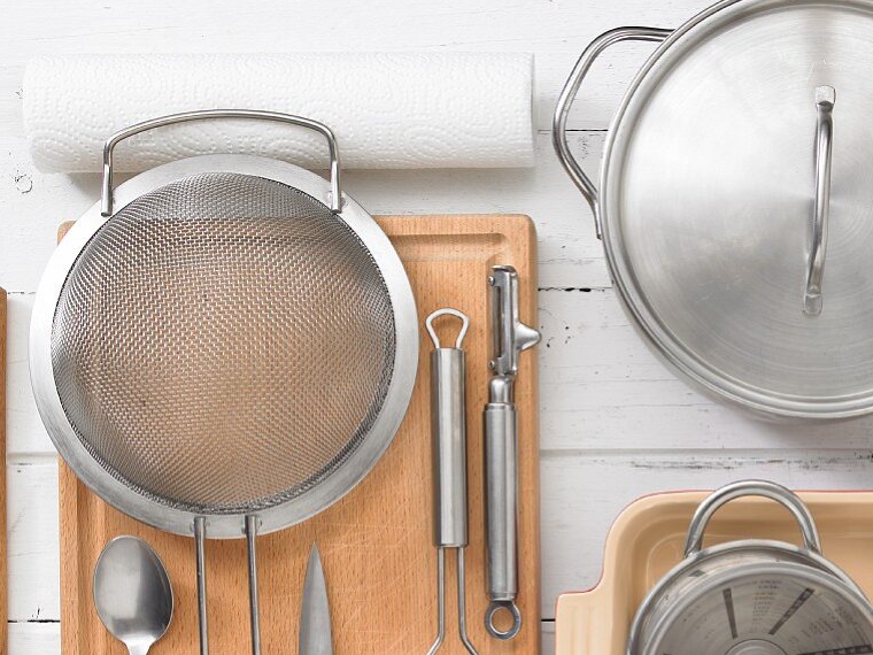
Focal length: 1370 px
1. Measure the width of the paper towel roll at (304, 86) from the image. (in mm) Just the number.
54
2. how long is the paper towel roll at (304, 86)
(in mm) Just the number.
264
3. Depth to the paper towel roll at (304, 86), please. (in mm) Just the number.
720
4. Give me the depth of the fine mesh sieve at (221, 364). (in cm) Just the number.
71.3
